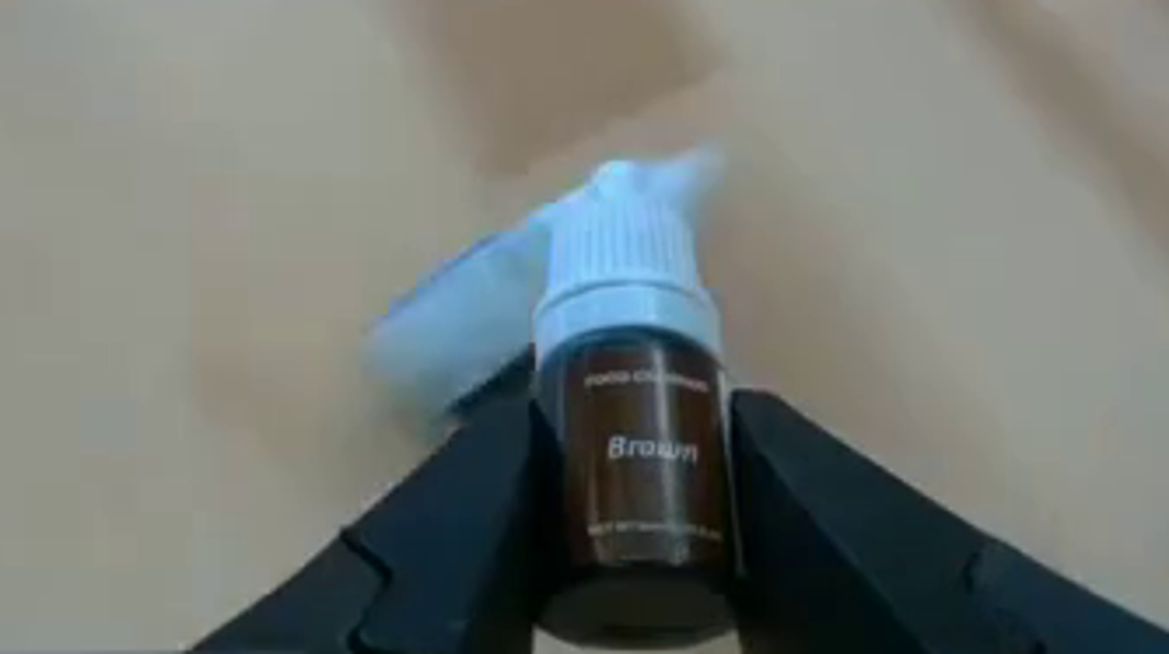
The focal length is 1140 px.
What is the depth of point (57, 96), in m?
0.20
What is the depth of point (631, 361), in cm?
9.8
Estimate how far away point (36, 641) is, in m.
0.15
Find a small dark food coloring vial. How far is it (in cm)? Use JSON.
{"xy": [624, 313], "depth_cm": 10.1}
